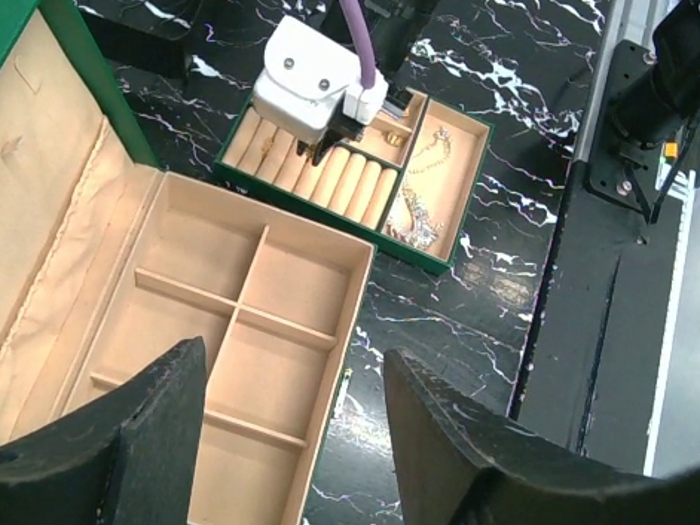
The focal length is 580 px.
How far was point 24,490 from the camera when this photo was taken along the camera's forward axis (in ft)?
0.17

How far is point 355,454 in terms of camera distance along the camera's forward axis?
44.6 cm

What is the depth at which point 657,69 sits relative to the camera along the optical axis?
1.827 ft

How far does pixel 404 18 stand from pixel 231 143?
19.9 centimetres

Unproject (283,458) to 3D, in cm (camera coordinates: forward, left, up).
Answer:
(42.5, 5.0, -14.7)

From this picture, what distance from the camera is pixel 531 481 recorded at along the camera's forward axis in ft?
0.21

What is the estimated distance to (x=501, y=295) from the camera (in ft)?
1.73

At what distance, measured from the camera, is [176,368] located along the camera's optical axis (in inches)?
4.58

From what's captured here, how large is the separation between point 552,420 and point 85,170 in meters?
0.41

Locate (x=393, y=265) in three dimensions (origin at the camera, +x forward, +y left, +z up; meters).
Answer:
(0.509, -0.036, -0.003)

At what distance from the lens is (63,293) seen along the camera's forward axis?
35.4 cm

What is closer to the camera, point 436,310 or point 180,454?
point 180,454

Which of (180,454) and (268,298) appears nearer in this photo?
(180,454)

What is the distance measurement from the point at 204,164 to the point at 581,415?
388 millimetres

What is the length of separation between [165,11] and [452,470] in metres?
0.55

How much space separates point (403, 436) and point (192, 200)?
357 mm

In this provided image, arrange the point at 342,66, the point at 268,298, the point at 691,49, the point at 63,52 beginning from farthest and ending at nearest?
the point at 691,49
the point at 268,298
the point at 63,52
the point at 342,66

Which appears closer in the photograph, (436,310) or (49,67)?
(49,67)

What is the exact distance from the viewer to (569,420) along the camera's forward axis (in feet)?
1.64

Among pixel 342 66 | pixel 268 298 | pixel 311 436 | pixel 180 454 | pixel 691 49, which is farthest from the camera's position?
pixel 691 49

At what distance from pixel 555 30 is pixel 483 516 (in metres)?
0.68

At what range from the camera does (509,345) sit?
512 mm

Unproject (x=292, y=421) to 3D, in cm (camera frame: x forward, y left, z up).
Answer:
(43.7, 4.5, -12.2)
